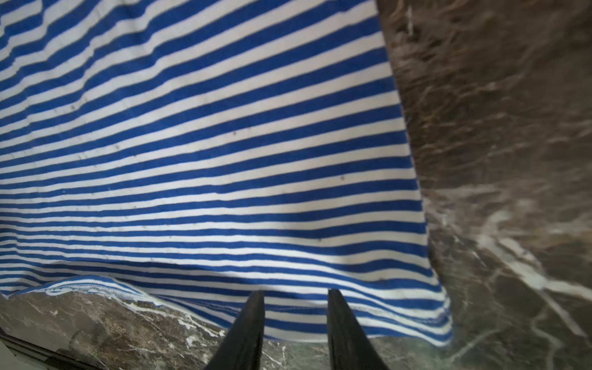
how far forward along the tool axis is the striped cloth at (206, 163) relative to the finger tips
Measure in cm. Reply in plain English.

The gripper's remaining advance to be level with the striped cloth at (206, 163) is 4.2 cm.

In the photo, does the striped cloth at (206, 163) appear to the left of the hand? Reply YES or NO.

YES

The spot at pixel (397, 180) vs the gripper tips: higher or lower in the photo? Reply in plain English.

The spot at pixel (397, 180) is higher in the photo.

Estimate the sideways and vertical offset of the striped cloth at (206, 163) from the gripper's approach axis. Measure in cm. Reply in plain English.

The alignment correction needed for the striped cloth at (206, 163) in the end effector's frame is 4.9 cm left and 4.7 cm up.

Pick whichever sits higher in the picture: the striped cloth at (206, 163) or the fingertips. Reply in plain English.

In the picture, the striped cloth at (206, 163) appears higher than the fingertips.

